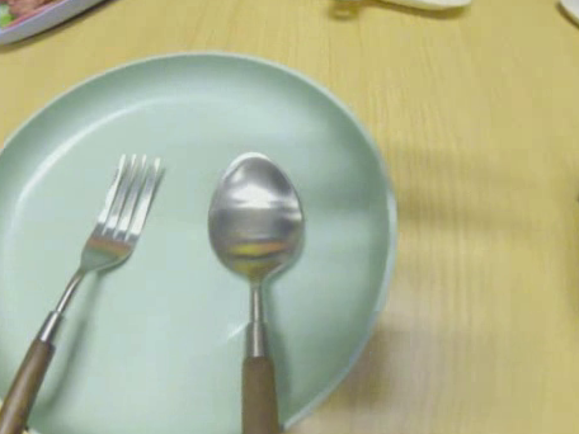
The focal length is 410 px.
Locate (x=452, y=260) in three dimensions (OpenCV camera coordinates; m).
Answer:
(0.072, 0.019, 0.170)

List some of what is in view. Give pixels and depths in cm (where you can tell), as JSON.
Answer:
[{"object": "fork", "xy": [28, 382], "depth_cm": 12.3}, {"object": "pale green plate", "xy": [165, 401], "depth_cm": 14.4}, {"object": "spoon", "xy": [255, 328]}]

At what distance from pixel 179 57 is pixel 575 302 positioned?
0.234 metres

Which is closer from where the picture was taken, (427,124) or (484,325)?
(484,325)

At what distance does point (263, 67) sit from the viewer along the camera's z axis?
0.182 meters

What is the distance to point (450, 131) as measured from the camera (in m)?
0.200

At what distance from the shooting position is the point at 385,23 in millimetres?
242

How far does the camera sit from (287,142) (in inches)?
7.36

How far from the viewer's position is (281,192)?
17.0 cm

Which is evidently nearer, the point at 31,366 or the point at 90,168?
the point at 31,366

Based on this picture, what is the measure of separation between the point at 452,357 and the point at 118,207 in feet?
0.549

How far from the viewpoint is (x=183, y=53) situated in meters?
0.186

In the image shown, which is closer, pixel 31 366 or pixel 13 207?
pixel 31 366

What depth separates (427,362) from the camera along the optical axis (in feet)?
0.496

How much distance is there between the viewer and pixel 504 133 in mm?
198

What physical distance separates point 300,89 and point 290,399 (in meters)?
0.149

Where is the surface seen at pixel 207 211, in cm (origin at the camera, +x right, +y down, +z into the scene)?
(-3.6, -0.4, 17.8)

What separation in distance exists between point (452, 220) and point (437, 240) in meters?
0.014
